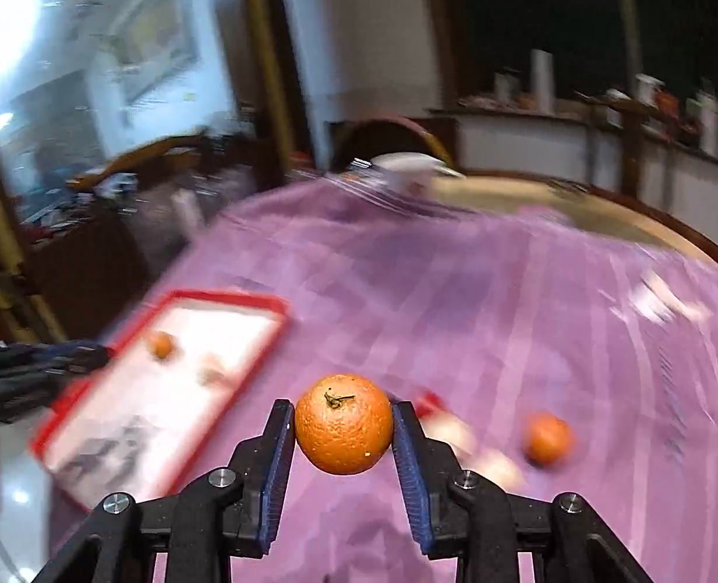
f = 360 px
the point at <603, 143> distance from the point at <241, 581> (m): 1.663
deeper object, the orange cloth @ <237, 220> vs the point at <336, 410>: Orange cloth not visible
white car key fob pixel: Not in the image
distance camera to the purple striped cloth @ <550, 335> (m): 0.321
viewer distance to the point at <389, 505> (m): 0.213
